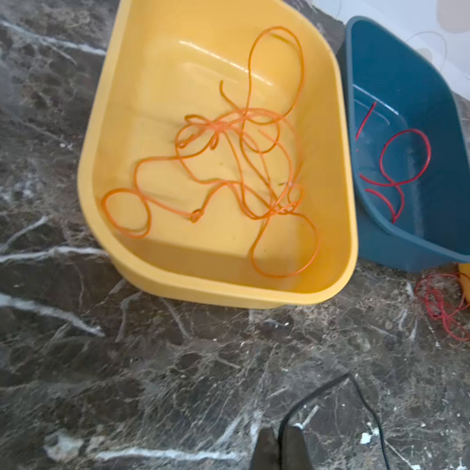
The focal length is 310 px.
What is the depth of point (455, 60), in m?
0.534
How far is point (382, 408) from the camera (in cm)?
25.7
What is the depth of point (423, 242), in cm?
24.3
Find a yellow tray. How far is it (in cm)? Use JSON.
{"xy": [181, 46], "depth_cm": 26.6}
